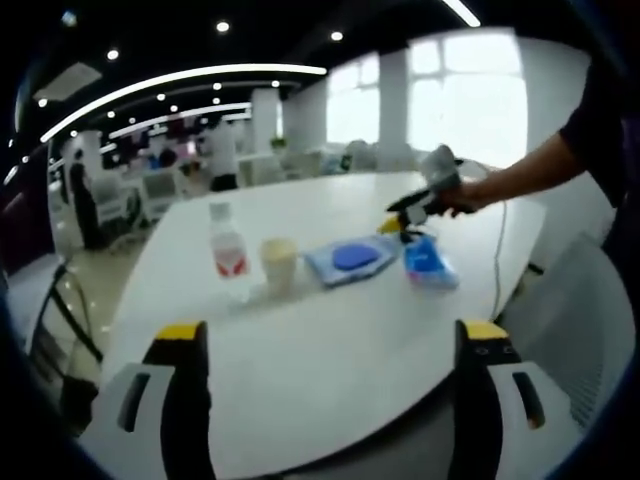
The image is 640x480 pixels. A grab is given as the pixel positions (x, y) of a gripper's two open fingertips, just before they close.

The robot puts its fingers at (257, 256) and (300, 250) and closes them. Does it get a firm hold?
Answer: Yes

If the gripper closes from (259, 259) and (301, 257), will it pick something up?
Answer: Yes

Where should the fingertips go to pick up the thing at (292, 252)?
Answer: [[257, 258], [305, 258]]

